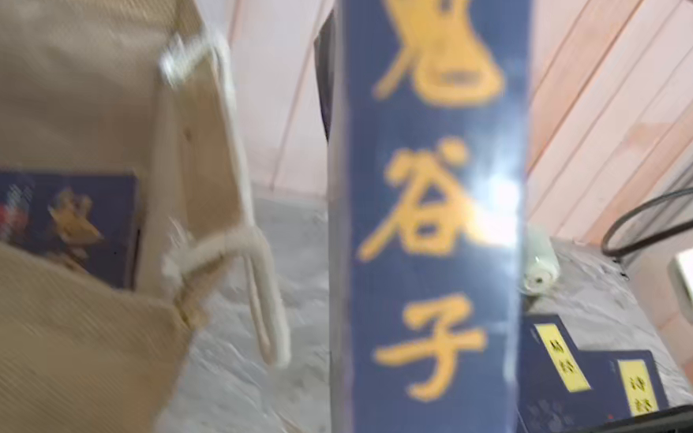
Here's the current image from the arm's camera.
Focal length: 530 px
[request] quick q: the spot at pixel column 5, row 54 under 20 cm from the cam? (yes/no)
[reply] no
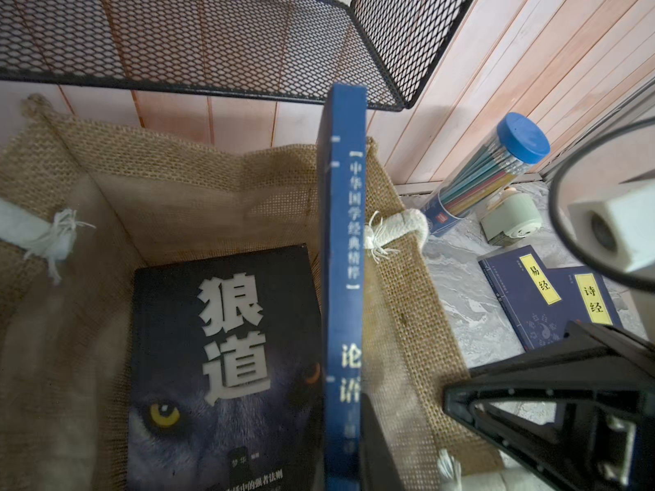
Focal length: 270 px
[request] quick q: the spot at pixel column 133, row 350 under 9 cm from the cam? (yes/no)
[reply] no
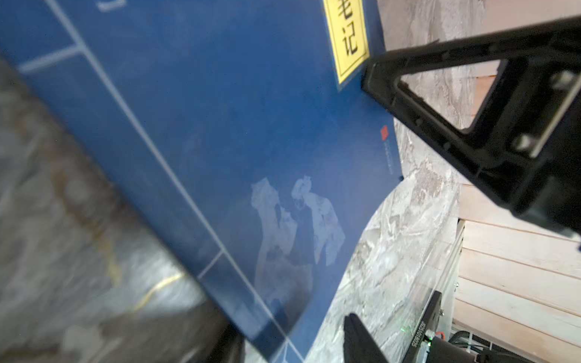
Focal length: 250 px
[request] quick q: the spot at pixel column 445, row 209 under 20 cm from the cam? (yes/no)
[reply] no
